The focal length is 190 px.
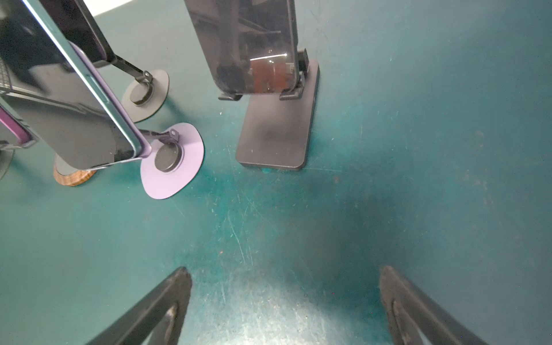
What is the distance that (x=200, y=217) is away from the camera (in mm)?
190

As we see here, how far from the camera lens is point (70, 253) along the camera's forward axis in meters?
0.221

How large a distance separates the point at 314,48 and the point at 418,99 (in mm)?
122

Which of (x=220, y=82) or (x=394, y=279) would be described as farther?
(x=220, y=82)

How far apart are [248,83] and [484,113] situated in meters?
0.187

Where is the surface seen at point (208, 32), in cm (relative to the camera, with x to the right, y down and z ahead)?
(-5.5, -9.2, 14.1)

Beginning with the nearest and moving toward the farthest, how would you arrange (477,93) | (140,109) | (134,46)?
(477,93) → (140,109) → (134,46)

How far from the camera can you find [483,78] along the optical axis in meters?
0.160

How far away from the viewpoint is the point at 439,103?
16.3 centimetres

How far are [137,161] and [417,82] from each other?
0.315 m

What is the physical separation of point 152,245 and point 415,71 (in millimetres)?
299

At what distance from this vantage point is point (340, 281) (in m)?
0.141

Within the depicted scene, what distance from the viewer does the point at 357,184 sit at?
0.160m

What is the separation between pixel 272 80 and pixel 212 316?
0.183 m

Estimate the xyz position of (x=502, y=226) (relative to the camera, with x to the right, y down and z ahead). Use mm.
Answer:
(143, 37, 126)

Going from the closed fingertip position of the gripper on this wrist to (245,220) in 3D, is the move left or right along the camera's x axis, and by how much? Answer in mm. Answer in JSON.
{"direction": "left", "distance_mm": 33}

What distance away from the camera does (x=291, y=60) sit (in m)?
0.138

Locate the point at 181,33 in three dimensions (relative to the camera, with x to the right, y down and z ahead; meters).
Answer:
(-0.163, -0.200, 0.308)

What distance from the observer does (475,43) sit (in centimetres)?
17.2

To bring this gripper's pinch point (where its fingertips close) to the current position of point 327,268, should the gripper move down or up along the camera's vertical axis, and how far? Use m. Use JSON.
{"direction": "down", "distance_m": 0.020}

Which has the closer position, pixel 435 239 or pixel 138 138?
pixel 435 239

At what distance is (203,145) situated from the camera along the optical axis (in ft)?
0.720

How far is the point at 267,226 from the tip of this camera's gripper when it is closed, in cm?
7.5

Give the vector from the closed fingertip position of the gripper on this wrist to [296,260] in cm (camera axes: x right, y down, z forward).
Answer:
(1.2, 1.9, 5.9)

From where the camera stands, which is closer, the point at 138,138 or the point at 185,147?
the point at 138,138

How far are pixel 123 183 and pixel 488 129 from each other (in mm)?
364

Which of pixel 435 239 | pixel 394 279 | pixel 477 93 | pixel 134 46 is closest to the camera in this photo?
pixel 394 279
